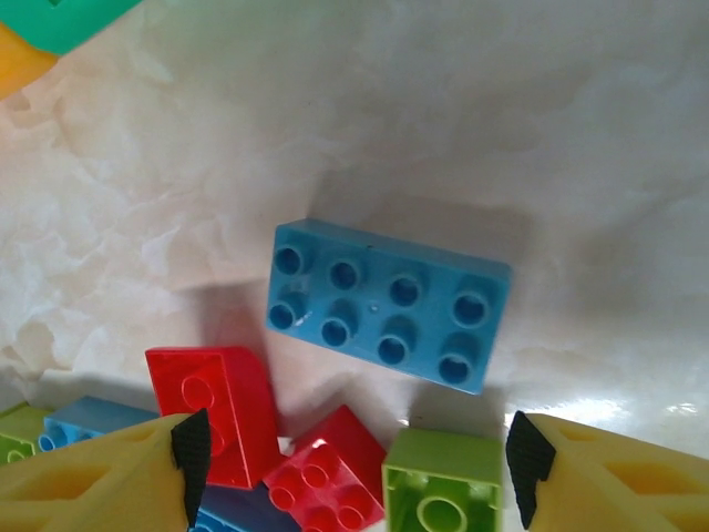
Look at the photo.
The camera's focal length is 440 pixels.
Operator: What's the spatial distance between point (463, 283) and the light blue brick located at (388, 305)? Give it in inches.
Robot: Around 0.8 inches.
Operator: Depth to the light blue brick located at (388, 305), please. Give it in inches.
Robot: Around 4.4 inches.
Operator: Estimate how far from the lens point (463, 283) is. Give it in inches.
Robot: Around 4.2 inches.
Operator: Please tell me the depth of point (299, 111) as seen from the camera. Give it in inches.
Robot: Around 5.2 inches.
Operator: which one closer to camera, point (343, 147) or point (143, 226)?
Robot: Point (343, 147).
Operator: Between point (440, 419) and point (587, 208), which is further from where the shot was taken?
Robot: Point (440, 419).
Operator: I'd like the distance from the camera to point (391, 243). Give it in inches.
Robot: Around 4.8 inches.
